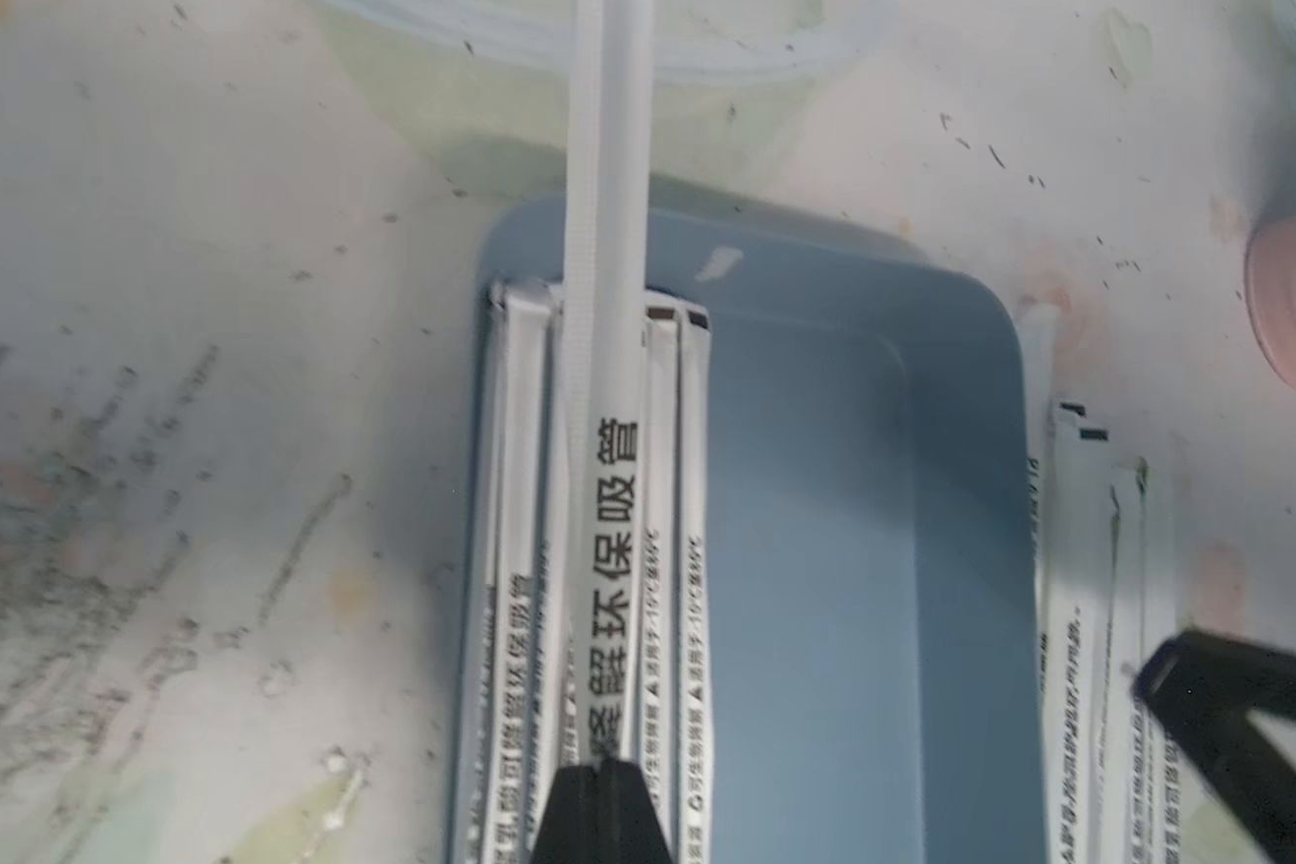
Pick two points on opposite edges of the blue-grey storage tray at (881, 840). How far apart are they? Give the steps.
Actual size ≈ 10.4 cm
Edge pixels: (709, 585), (1032, 565)
Size in pixels = √((1032 − 709)² + (585 − 565)²) = 324 px
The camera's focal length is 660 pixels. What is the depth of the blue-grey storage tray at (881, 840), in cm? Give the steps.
Depth = focal length × actual size ÷ size in pixels = 660 × 10.4 ÷ 324 = 21.2 cm
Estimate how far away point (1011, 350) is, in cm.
21.9
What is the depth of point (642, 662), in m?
0.195
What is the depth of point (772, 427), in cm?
22.8
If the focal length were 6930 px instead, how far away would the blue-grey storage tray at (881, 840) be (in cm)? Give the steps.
Depth = focal length × actual size ÷ size in pixels = 6930 × 10.4 ÷ 324 = 222.4 cm
